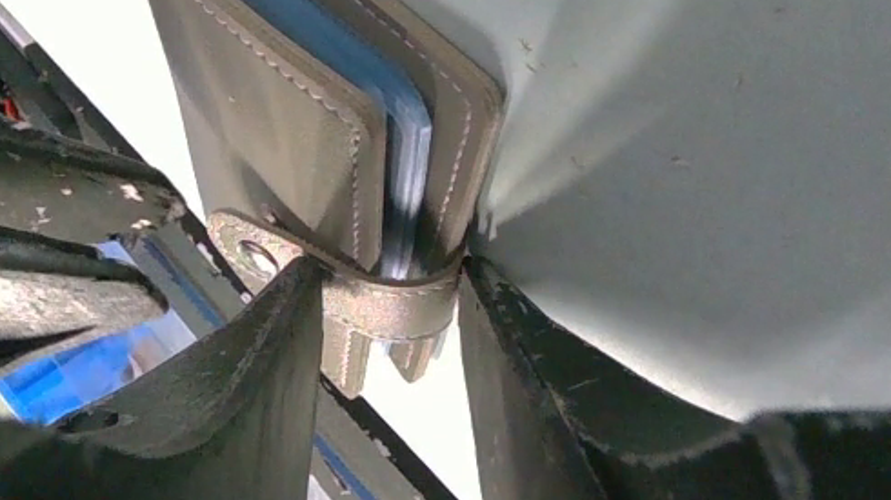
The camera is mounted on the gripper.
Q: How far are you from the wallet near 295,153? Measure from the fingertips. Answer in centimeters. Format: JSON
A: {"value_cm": 3.3}
